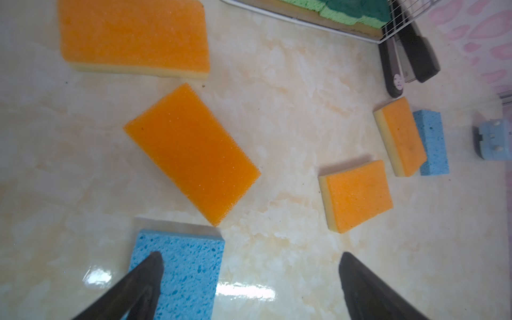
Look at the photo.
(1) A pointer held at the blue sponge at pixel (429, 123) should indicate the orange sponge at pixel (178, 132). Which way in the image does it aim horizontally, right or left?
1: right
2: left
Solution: 2
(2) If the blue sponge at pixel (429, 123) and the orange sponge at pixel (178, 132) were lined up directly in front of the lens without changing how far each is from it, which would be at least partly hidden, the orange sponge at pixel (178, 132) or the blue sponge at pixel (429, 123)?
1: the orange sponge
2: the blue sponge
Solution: 2
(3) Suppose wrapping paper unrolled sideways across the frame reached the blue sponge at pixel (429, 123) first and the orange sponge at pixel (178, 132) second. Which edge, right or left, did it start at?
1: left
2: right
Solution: 2
